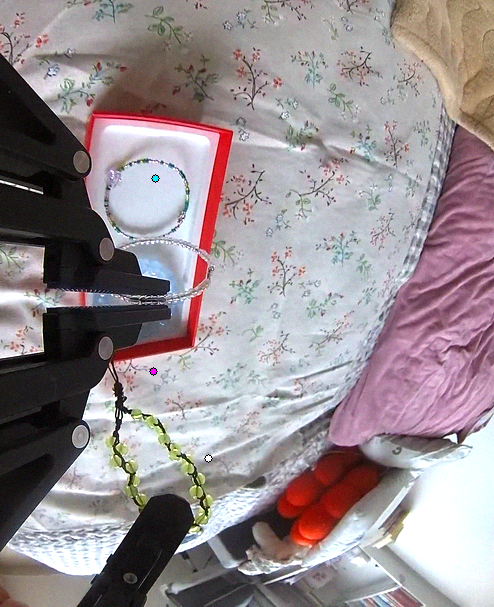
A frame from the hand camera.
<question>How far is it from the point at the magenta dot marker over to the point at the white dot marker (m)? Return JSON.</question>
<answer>{"value_m": 0.247}</answer>
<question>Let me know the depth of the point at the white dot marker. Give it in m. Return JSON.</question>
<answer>{"value_m": 0.439}</answer>
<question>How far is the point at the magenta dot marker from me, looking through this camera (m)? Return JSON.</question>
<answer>{"value_m": 0.298}</answer>
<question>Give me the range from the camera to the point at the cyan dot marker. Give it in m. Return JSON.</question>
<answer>{"value_m": 0.169}</answer>
